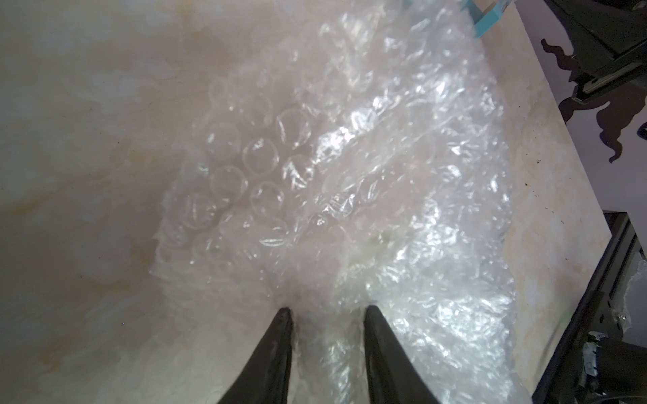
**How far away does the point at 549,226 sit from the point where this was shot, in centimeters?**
32 centimeters

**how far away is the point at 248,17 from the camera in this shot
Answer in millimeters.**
176 millimeters

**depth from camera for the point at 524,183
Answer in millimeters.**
311 millimeters

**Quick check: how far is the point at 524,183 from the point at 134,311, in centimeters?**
43 centimeters

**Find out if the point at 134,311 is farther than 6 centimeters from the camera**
Yes

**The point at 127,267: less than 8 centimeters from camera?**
No

